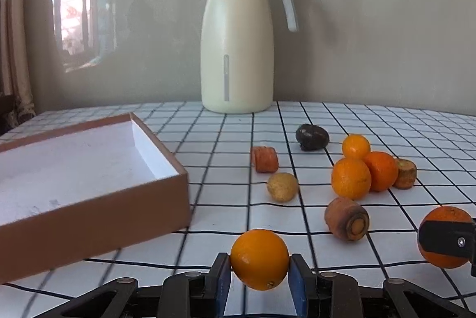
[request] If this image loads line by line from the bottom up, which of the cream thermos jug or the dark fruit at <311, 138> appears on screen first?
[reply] the dark fruit
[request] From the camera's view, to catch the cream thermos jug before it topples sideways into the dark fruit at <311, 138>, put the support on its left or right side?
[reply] right
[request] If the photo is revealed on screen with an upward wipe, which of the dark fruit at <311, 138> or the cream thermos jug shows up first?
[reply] the dark fruit
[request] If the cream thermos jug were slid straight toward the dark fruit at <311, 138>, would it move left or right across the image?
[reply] right
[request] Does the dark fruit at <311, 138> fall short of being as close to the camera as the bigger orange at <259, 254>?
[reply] yes
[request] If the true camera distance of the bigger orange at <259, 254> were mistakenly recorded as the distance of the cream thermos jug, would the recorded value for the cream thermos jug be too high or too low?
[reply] too low
